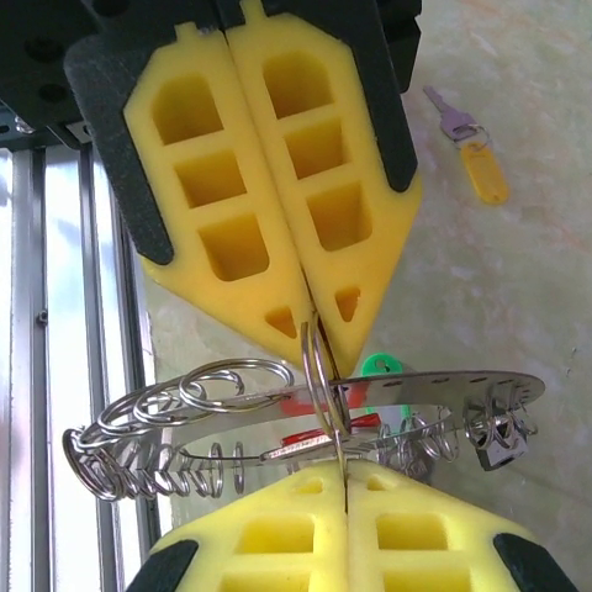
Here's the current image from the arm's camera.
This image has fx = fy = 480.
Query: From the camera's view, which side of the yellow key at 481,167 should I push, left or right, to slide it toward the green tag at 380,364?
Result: right
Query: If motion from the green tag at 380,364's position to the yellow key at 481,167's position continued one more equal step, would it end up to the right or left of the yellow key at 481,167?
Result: right
